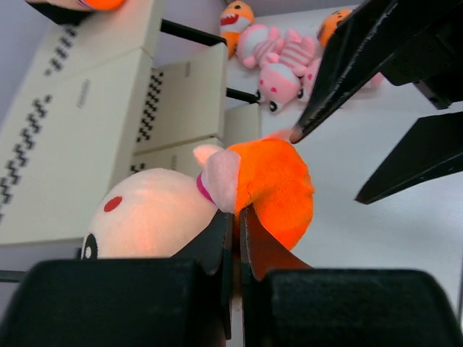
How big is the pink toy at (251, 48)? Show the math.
Physical size ≈ 13.9 cm
Edges: (238, 59), (277, 28)
Apparent size = √((277 − 238)² + (59 − 28)²) = 50 px
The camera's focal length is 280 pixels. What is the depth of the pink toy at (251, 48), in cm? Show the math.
Distance = focal length × physical size / apparent size = 280 × 13.9 / 50 = 77.8 cm
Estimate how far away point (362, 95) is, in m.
0.672
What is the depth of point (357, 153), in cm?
62.1
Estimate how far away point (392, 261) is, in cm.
51.2
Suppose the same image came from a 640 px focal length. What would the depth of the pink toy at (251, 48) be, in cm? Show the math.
Distance = focal length × physical size / apparent size = 640 × 13.9 / 50 = 177.9 cm
